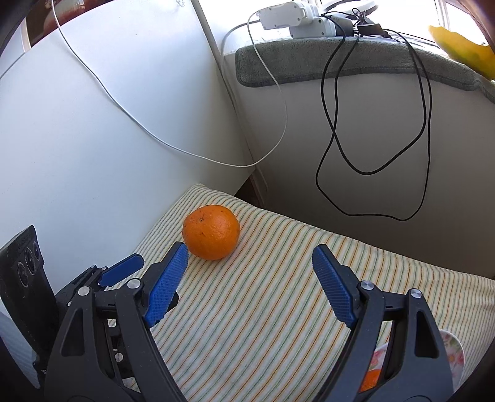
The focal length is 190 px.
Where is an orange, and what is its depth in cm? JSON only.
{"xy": [210, 229], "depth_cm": 20.4}
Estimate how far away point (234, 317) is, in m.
0.177
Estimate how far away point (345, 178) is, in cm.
34.6
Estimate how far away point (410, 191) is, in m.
0.266
